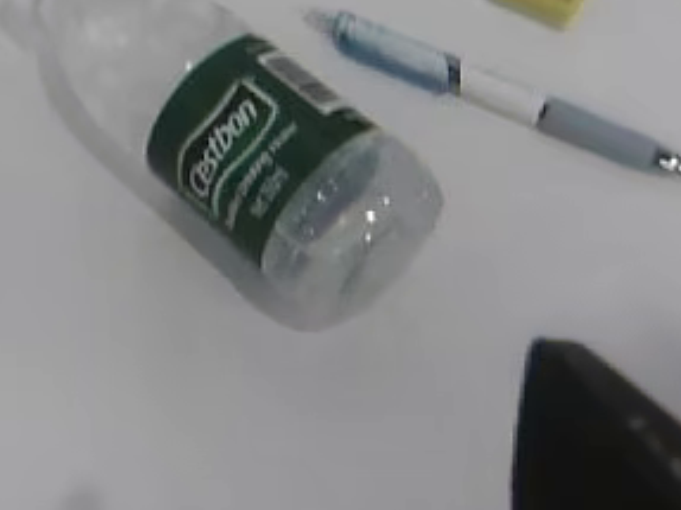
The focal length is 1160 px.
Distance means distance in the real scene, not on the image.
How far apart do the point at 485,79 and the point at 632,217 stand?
0.069 m

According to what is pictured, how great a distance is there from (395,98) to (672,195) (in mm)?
99

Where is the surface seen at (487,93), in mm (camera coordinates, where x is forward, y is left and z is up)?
(424, -53, 58)

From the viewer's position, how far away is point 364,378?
14.70 inches

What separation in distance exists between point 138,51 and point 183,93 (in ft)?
0.207

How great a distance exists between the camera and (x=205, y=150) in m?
0.355

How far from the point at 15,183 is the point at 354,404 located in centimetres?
13.9

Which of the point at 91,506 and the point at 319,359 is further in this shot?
the point at 319,359

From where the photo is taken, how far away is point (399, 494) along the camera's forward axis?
1.170 feet

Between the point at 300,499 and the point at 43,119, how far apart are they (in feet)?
0.535

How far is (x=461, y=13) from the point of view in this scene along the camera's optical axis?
0.449m

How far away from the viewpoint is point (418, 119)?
42.3 centimetres

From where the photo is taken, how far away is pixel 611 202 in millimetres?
412

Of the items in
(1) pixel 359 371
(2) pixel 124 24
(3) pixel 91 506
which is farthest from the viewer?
(2) pixel 124 24

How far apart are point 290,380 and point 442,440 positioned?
0.048 m

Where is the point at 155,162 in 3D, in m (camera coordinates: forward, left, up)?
(0.373, 0.060, 0.029)

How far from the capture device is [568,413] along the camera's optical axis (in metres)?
0.108

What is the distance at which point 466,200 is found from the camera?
40.8 centimetres

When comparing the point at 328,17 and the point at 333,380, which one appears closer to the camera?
the point at 333,380

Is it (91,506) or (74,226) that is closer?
(91,506)

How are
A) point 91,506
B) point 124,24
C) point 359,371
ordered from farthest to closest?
point 124,24 > point 359,371 > point 91,506

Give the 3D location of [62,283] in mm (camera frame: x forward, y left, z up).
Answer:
(381, 91, -10)

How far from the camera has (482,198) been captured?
1.341 ft
